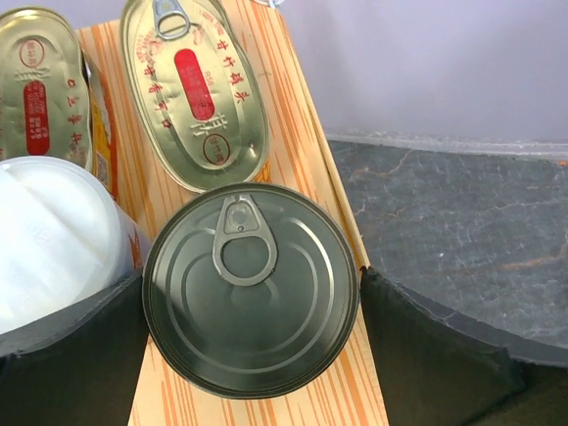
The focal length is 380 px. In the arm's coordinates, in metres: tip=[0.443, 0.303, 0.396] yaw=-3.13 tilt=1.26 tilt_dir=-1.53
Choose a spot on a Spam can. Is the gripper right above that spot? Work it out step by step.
Spam can: at (40, 100)
Spot straight below the gripper: (256, 279)
Gap right in the image ≈ -0.135 m
Gap up in the image ≈ 0.121 m
Image right, in the arm's axes = (cos(yaw), sin(yaw)) = (cos(-3.13), sin(-3.13)) = (-1.000, -0.012)
Image up, in the arm's axes = (-sin(yaw), cos(yaw)) = (0.012, -1.000)
Move = gap right × image right + gap up × image up = -0.135 × (-1.000, -0.012) + 0.121 × (0.012, -1.000) = (0.136, -0.119) m
Target = tip + move = (0.443, 0.303) + (0.136, -0.119) = (0.579, 0.184) m
Distance to move = √(0.136² + (-0.119)²) = 0.181 m
Lined up (within 0.02 m)? 0.181 ≥ 0.02, so no
